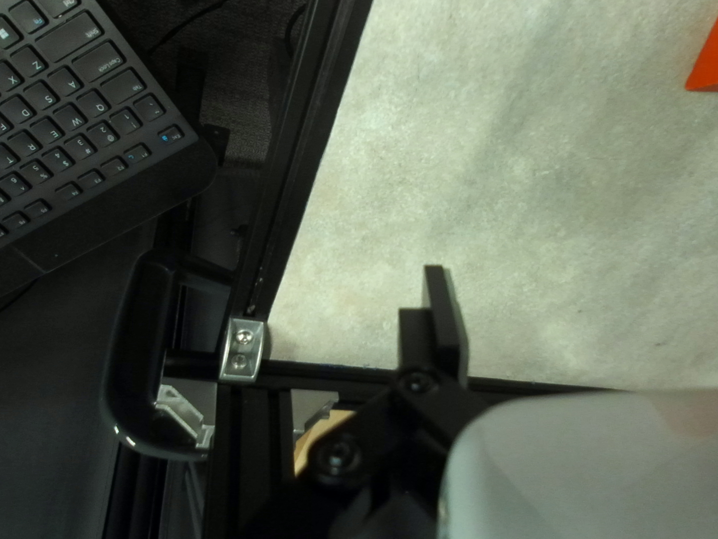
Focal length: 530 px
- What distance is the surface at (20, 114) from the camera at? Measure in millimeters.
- 355 mm
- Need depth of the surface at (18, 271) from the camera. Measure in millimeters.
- 448 mm
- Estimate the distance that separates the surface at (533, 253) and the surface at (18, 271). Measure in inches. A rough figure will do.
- 16 in
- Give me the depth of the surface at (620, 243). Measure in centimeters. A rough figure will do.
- 30 cm
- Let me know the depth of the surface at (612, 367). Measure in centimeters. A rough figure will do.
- 38 cm
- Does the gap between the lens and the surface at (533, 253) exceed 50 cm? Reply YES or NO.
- NO
